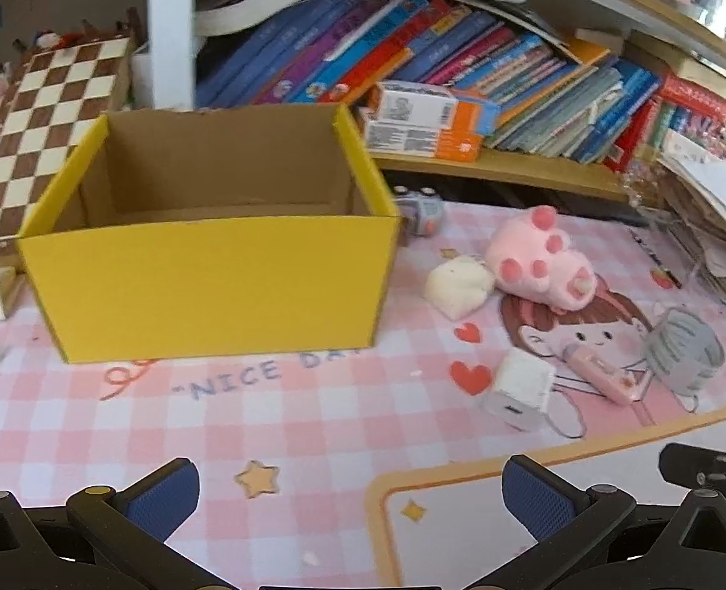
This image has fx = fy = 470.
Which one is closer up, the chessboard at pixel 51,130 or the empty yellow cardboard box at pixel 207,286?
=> the empty yellow cardboard box
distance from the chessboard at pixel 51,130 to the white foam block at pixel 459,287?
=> 0.424 m
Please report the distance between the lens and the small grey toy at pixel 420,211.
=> 0.461 m
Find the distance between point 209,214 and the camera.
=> 0.466 m
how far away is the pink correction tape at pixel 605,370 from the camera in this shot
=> 0.355 m
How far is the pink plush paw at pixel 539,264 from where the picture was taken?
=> 0.391 m
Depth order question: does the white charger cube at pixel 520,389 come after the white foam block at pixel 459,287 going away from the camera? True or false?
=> false
